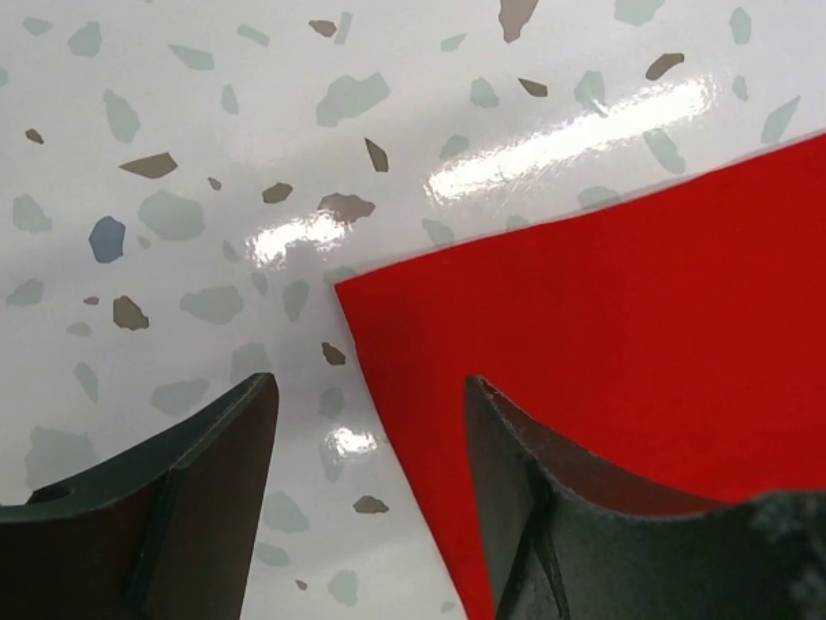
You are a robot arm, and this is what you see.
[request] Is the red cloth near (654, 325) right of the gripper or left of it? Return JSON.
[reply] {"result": "right"}
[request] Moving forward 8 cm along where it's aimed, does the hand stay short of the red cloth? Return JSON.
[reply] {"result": false}
